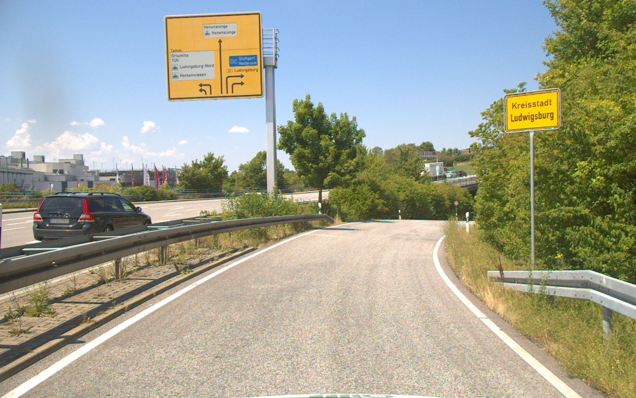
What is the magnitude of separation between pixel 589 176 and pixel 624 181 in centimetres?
67

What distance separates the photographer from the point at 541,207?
10.8 metres

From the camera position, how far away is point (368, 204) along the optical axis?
42.3 m

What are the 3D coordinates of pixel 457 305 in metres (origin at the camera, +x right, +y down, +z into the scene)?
(1.94, 1.51, 7.73)

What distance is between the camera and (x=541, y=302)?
6.86 m

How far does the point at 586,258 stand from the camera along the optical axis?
27.8 feet

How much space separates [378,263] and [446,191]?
5920cm

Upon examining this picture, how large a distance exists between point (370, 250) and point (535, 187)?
267 inches

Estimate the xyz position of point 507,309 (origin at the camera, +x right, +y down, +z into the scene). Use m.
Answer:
(2.53, 1.48, 7.32)

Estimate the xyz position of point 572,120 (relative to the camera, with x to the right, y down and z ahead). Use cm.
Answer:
(421, -121, 902)

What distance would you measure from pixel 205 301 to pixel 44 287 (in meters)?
2.17

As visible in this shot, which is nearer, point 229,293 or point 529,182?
point 229,293

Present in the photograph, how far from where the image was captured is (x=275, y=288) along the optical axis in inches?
349

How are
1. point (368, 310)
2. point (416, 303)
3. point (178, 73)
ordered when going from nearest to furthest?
point (368, 310)
point (416, 303)
point (178, 73)

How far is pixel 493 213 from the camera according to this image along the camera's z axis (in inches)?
691

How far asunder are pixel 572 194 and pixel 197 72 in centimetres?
1767

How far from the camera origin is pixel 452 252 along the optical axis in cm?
1507

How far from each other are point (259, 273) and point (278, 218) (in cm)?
904

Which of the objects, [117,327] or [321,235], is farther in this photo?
[321,235]

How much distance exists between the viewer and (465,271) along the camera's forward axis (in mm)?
10858

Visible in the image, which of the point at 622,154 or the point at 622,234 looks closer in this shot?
the point at 622,234

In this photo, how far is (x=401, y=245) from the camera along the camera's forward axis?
17.8m

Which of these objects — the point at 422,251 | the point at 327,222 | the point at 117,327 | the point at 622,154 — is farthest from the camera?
the point at 327,222
